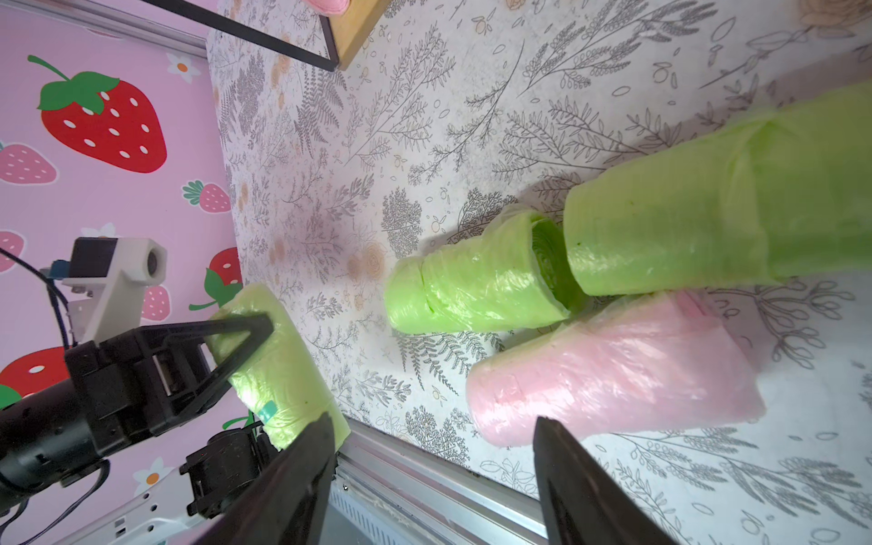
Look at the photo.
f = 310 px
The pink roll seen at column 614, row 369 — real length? Somewhere around 0.136 m.
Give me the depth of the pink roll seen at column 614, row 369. 0.134 m, roughly.
